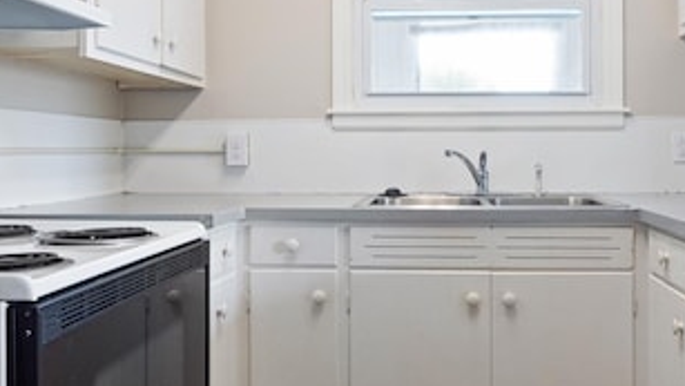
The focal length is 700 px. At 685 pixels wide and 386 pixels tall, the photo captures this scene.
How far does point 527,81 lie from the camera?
263 cm

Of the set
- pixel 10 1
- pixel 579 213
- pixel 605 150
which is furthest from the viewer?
pixel 605 150

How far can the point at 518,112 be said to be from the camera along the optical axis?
2540 mm

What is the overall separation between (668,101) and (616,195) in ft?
1.36

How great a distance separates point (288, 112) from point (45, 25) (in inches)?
42.1

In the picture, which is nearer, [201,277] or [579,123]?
[201,277]

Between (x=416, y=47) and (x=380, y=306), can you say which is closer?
(x=380, y=306)

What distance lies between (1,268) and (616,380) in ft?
5.28

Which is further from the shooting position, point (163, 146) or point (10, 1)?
point (163, 146)

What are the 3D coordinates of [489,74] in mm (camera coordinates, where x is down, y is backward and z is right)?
(-463, -2651, 579)

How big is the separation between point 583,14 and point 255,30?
126 centimetres

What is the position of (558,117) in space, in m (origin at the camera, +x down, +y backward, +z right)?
(-0.28, -2.52, 0.81)

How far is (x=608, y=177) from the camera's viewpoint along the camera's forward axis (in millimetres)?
2505

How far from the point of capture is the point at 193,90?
8.92 feet

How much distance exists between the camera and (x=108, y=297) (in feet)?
4.20

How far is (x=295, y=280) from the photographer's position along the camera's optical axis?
6.89ft

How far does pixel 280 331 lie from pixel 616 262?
1005 millimetres

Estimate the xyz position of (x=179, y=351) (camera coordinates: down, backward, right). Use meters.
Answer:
(0.35, -1.64, -0.35)

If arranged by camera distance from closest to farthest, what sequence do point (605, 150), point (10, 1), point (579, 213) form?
point (10, 1) → point (579, 213) → point (605, 150)

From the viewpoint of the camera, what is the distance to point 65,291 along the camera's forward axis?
3.78 feet

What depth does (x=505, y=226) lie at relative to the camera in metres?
1.99

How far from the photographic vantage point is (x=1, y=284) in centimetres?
108

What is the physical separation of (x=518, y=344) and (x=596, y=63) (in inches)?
45.6
